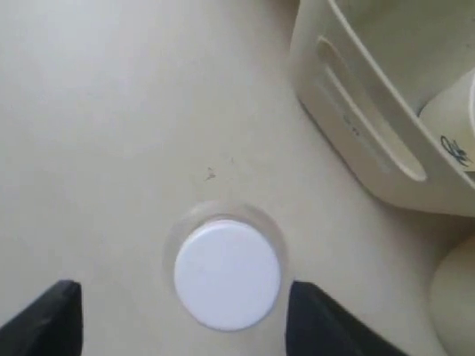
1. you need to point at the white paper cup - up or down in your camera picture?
Up.
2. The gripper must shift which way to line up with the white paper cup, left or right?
Right.
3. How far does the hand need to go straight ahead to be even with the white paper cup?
About 14 centimetres.
